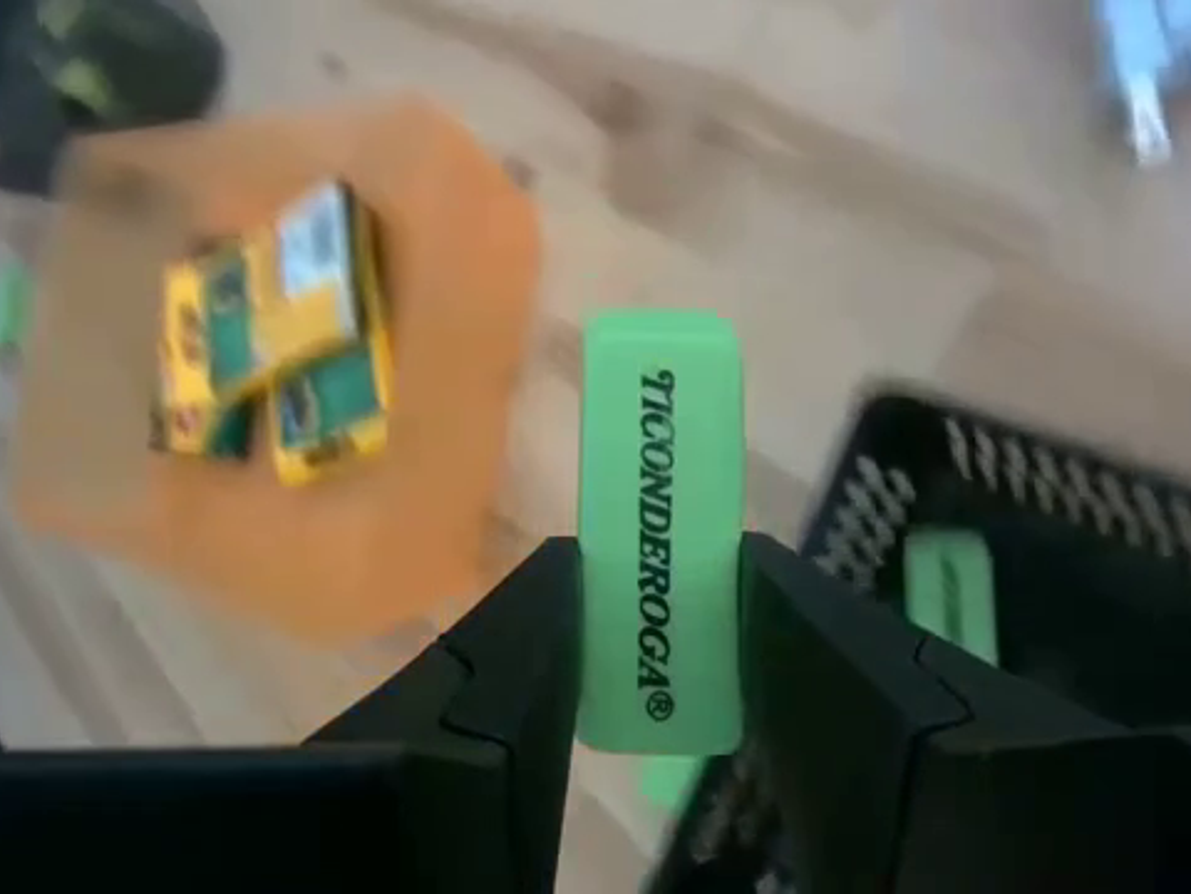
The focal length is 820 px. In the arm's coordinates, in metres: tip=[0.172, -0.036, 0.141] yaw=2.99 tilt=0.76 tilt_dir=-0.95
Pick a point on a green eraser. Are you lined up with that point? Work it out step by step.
Green eraser: pixel (661, 525)
Where the gripper would land if lowered straight down: (672, 580)
Offset right in the picture ≈ 0.003 m
Offset up in the picture ≈ 0.007 m
Picture right, in the arm's axes = (cos(yaw), sin(yaw)) = (cos(2.99), sin(2.99)) = (-0.989, 0.151)
Picture up, in the arm's axes = (-sin(yaw), cos(yaw)) = (-0.151, -0.989)
Move = offset right * picture right + offset up * picture up = 0.003 * (-0.989, 0.151) + 0.007 * (-0.151, -0.989) = (-0.004, -0.006) m
Goal = tip + move = (0.172, -0.036) + (-0.004, -0.006) = (0.168, -0.042) m
Length of the move = sqrt((-0.004)^2 + (-0.006)^2) = 0.007 m
Lined up (within 0.02 m)? 0.007 < 0.02, so yes
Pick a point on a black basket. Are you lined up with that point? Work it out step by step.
Black basket: pixel (1095, 572)
Where the gripper would land if lowered straight down: (672, 580)
Offset right in the picture ≈ 0.044 m
Offset up in the picture ≈ 0.000 m
Picture right, in the arm's axes = (cos(yaw), sin(yaw)) = (cos(2.99), sin(2.99)) = (-0.989, 0.151)
Picture up, in the arm's axes = (-sin(yaw), cos(yaw)) = (-0.151, -0.989)
Move = offset right * picture right + offset up * picture up = 0.044 * (-0.989, 0.151) + 0.000 * (-0.151, -0.989) = (-0.044, 0.007) m
Goal = tip + move = (0.172, -0.036) + (-0.044, 0.007) = (0.128, -0.029) m
Length of the move = sqrt((-0.044)^2 + 0.007^2) = 0.045 m
Lined up (within 0.02 m)? 0.045 >= 0.02, so no
